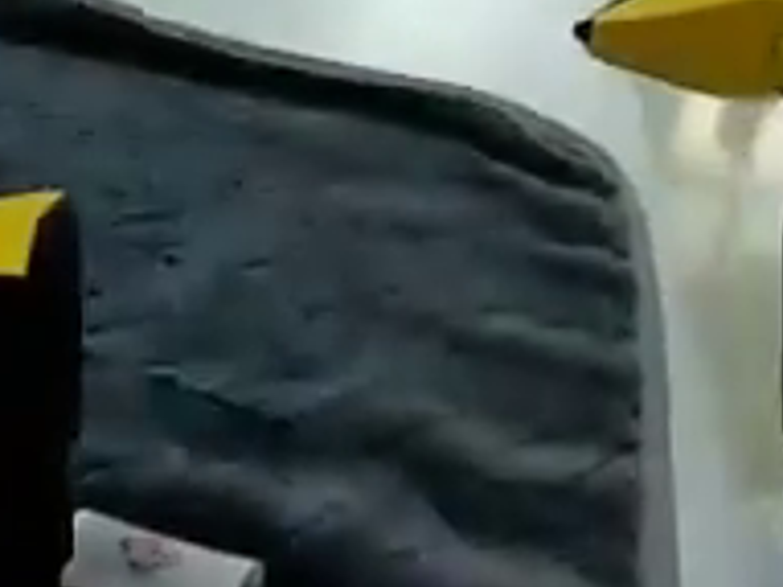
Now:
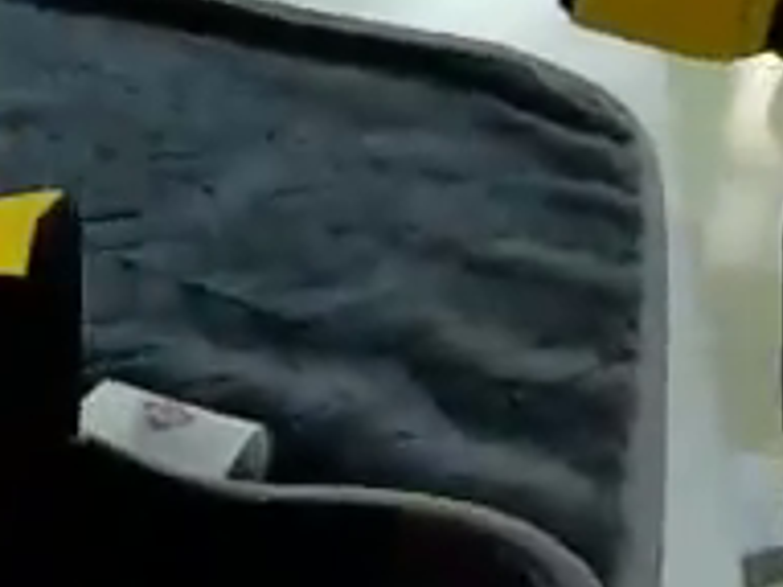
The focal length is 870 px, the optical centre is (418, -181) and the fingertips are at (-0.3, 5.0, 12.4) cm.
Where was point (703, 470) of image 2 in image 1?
[713, 534]
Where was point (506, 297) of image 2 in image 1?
[497, 382]
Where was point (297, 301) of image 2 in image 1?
[276, 395]
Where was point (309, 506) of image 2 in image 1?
out of view
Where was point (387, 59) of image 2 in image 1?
[355, 103]
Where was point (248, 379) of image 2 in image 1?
[231, 490]
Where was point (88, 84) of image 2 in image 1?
[36, 128]
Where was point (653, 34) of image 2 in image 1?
[674, 71]
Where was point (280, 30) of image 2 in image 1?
[240, 69]
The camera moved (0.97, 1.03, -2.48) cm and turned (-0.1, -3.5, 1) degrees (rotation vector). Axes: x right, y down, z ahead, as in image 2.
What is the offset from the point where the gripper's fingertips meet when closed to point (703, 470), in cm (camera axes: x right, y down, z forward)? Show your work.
Match in image 1: (713, 534)
Lens distortion: too large to triangulate
Estimated depth: about 14.0 cm
Right of the camera: about 6.1 cm
Down from the camera: about 13.9 cm
Offset = (right, down, depth) - fingertips = (6.1, 13.9, 14.0) - (-0.3, 5.0, 12.4) = (6.4, 8.9, 1.6) cm
Between the fingers? no
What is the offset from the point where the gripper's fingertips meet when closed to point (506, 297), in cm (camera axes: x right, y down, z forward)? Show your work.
Match in image 1: (497, 382)
Lens distortion: too large to triangulate
Estimated depth: about 19.8 cm
Right of the camera: about 2.2 cm
Down from the camera: about 12.2 cm
Offset = (right, down, depth) - fingertips = (2.2, 12.2, 19.8) - (-0.3, 5.0, 12.4) = (2.5, 7.2, 7.4) cm
Between the fingers? no
